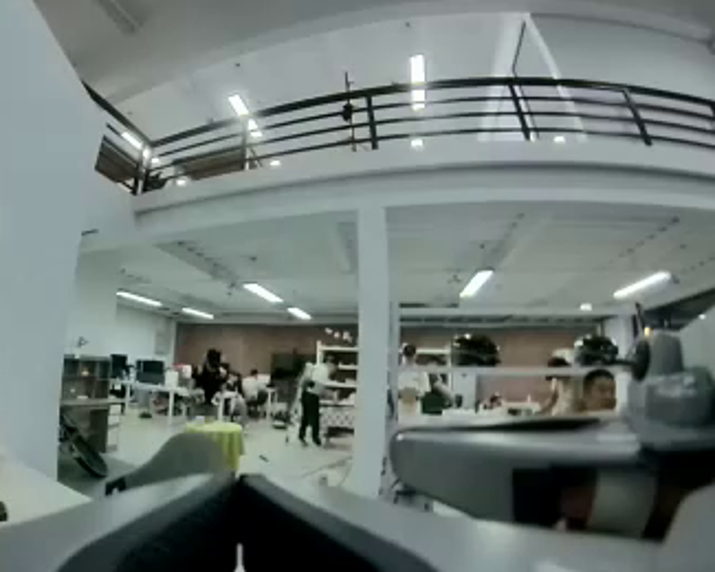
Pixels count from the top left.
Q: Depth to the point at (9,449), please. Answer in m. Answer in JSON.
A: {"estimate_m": 0.51}
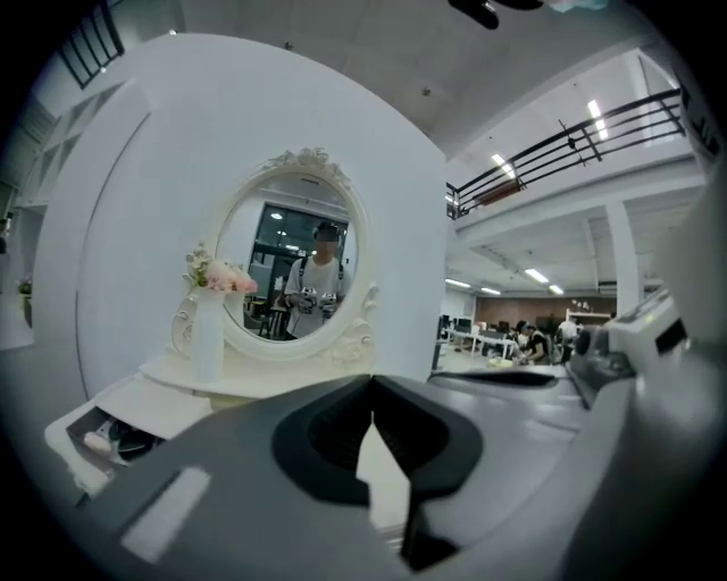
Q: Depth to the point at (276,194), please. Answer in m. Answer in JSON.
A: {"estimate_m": 0.51}
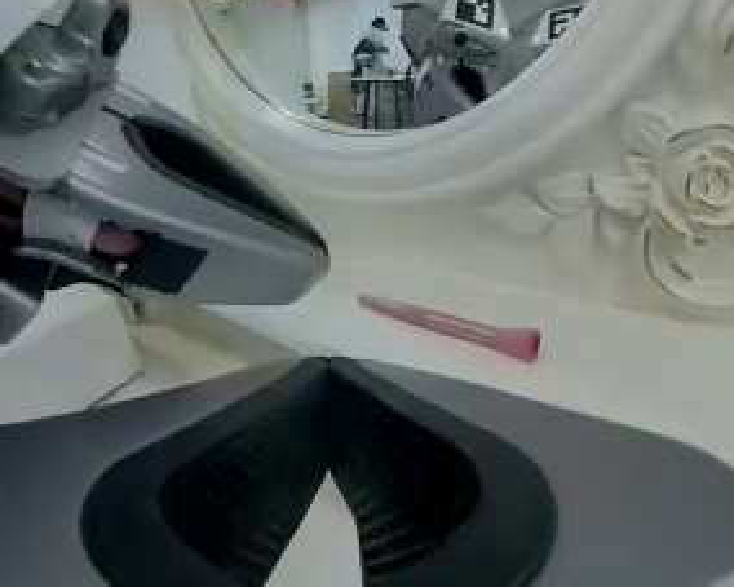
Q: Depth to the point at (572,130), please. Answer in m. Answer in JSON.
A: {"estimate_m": 0.20}
